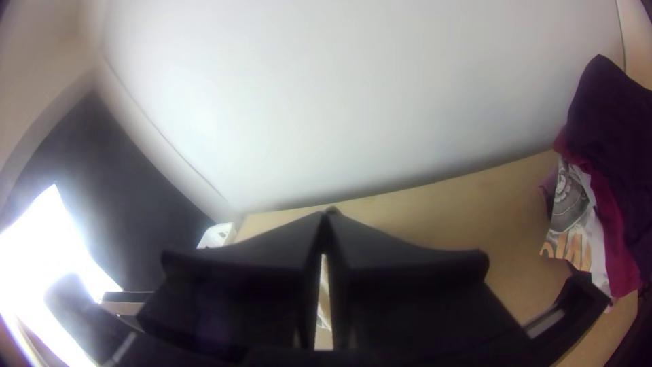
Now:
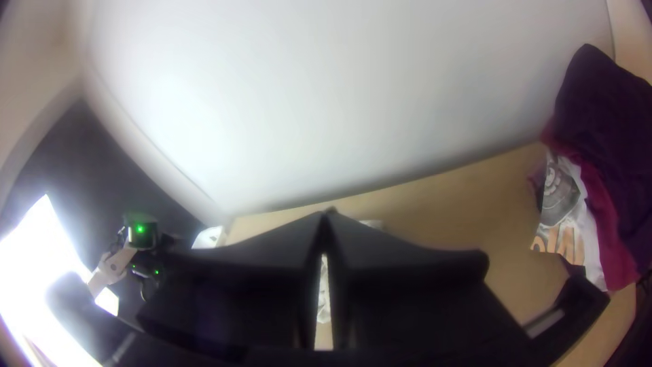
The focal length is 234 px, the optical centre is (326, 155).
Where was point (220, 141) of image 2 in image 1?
[233, 138]
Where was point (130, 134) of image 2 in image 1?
[142, 128]
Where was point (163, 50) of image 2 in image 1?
[179, 46]
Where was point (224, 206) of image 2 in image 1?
[234, 204]
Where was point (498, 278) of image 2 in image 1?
[506, 283]
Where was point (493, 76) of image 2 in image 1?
[507, 83]
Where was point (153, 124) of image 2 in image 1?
[165, 118]
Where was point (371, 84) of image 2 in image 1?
[387, 87]
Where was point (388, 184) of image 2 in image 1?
[400, 187]
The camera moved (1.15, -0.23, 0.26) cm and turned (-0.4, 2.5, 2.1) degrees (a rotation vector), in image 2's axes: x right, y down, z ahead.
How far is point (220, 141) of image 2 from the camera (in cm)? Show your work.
In image 1: (233, 138)
Lens distortion: too large to triangulate
Estimated depth ≈ 82.5 cm
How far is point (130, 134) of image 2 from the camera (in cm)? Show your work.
In image 1: (142, 128)
Lens distortion: too large to triangulate
Estimated depth ≈ 108.2 cm
